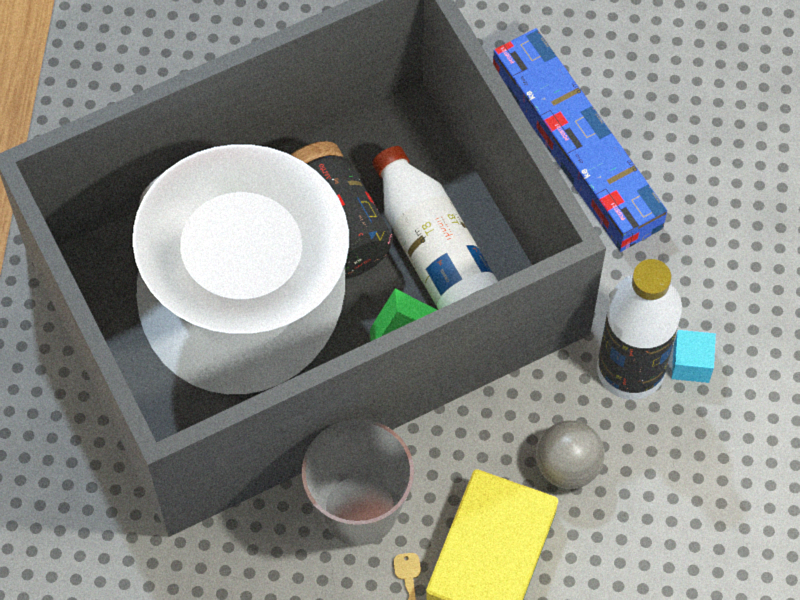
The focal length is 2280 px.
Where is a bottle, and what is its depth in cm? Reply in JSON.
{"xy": [639, 331], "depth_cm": 181.8}
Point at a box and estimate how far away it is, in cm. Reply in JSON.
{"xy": [579, 140], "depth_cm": 200.1}
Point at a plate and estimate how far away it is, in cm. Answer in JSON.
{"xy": [241, 239], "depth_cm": 187.1}
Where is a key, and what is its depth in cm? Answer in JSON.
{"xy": [407, 571], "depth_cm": 187.1}
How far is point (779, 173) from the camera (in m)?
2.029
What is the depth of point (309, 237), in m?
1.873
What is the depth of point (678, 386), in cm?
194.4
